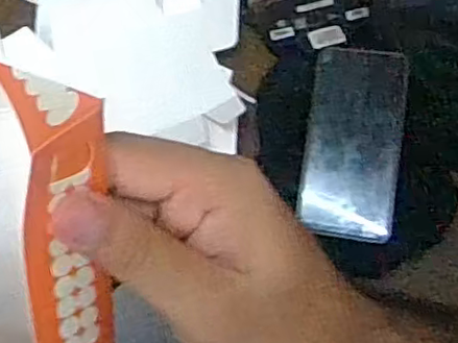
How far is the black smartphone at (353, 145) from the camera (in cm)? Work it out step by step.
Opposite edges: (367, 49), (344, 239)
Physical size across the view ~ 16.2 cm
Size in pixels = sqrt((367 - 344)**2 + (239 - 49)**2) = 191 px
Focal length ~ 660 px
Depth = focal length * physical size / size in pixels = 660 * 16.2 / 191 = 56.0 cm
